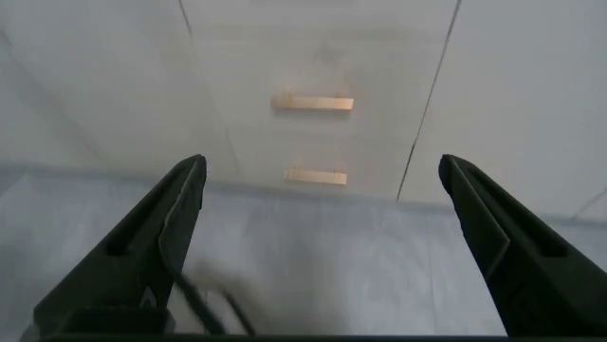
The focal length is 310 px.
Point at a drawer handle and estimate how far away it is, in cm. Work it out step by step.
Position in the image: (298, 175)
Edge pixels: (286, 173), (346, 178)
Span in the image = sqrt((346 - 286)^2 + (178 - 173)^2) = 60 px
Physical span ≈ 15.1 cm
Distance = focal length * physical span / span in the image = 310 * 15.1 / 60 = 78.0 cm
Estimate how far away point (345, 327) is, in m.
0.691
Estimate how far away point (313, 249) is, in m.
0.800
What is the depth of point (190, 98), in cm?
61.6
